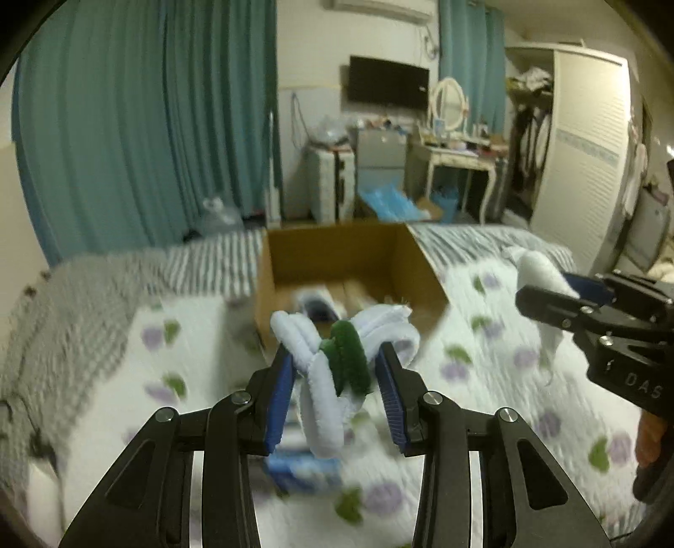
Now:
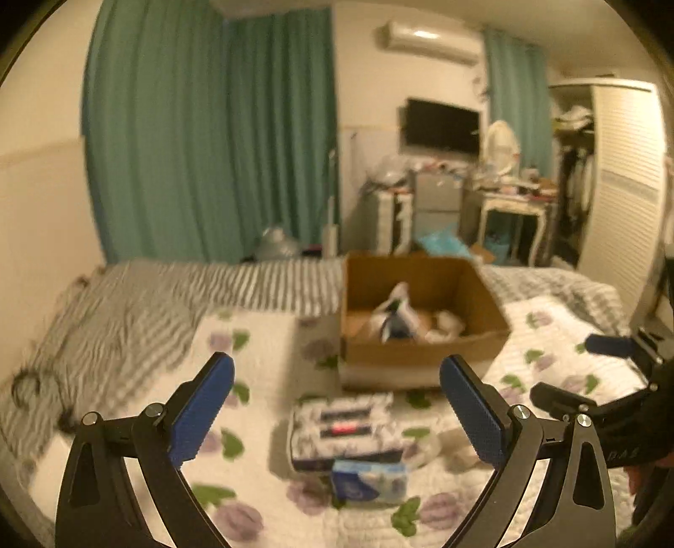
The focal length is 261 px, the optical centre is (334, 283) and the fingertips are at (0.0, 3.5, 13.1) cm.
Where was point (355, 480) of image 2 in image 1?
[290, 477]
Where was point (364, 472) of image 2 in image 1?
[296, 470]
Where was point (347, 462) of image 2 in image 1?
[278, 460]
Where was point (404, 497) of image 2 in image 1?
[342, 489]
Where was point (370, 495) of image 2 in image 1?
[308, 490]
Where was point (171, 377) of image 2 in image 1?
[110, 383]
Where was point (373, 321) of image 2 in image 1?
[295, 300]
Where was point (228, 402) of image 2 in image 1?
[168, 398]
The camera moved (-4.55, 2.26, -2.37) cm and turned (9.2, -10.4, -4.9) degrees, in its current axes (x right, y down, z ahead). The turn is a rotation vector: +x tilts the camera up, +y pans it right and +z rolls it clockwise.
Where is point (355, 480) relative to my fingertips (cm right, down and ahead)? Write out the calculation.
In image 1: (290, 477)
Lens distortion: noticeable, but triangulation still works here
With the camera's turn undone = (290, 477) rotated by (-9.2, 10.4, 4.9) degrees = (315, 543)
Disparity in y = 543 - 480 = 63 px
Pixels from centre = 543 - 283 = 260 px
Depth = (focal length * move down - pixels from centre * move ahead) / disparity = (261 * 2.26 - 260 * (-2.37)) / 63 = (589.86 - (-616.2)) / 63 = 1206.06 / 63 = 19.1 cm
Right of the camera ~ 2.0 cm
Down from the camera ~ 18.3 cm
Offset = (right, down, depth) - fingertips = (2.0, 18.3, 19.1) - (0.0, 3.5, 13.1) = (2.0, 14.8, 6.0) cm
Is that point where the fingertips would close? no
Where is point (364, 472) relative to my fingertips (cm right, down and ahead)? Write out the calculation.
In image 1: (296, 470)
Lens distortion: noticeable, but triangulation still works here
With the camera's turn undone = (296, 470) rotated by (-9.2, 10.4, 4.9) degrees = (322, 536)
Disparity in y = 536 - 472 = 64 px
Pixels from centre = 536 - 283 = 253 px
Depth = (focal length * move down - pixels from centre * move ahead) / disparity = (261 * 2.26 - 253 * (-2.37)) / 64 = (589.86 - (-599.61)) / 64 = 1189.47 / 64 = 18.6 cm
Right of the camera ~ 2.7 cm
Down from the camera ~ 16.8 cm
Offset = (right, down, depth) - fingertips = (2.7, 16.8, 18.6) - (0.0, 3.5, 13.1) = (2.7, 13.3, 5.5) cm
Is that point where the fingertips would close? no
